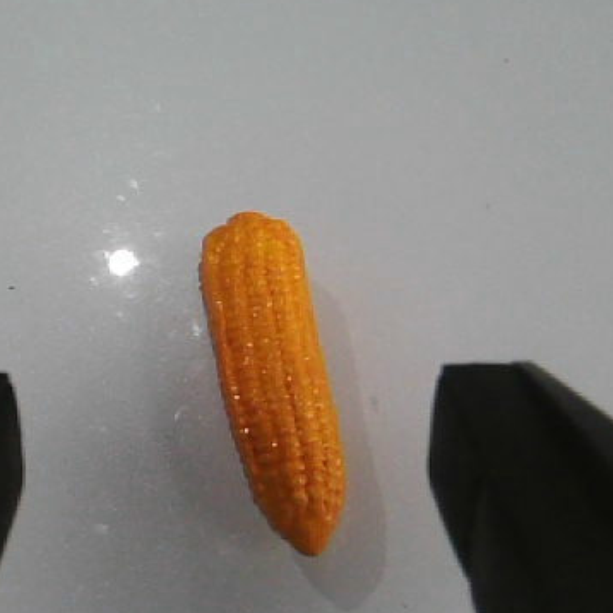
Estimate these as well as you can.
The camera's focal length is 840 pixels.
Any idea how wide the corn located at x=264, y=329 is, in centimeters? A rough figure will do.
4 centimeters wide.
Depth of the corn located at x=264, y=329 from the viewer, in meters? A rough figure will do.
Around 0.33 meters.
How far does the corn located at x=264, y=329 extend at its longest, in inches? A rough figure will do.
close to 5 inches
